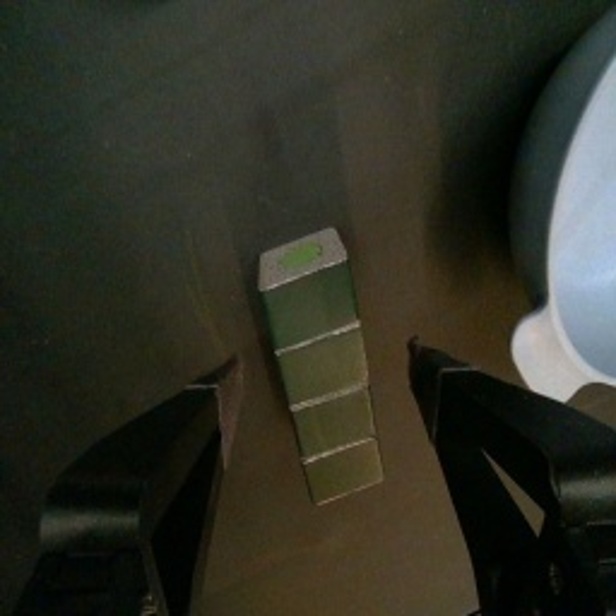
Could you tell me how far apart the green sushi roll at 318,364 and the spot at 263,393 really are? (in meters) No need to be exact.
Around 0.06 m

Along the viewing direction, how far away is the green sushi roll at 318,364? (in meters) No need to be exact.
Around 0.16 m

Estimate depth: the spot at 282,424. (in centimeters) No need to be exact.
Around 21 cm

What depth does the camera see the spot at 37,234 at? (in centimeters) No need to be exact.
Around 17 cm

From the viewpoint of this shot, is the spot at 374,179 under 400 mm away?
Yes

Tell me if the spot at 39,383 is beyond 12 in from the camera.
No

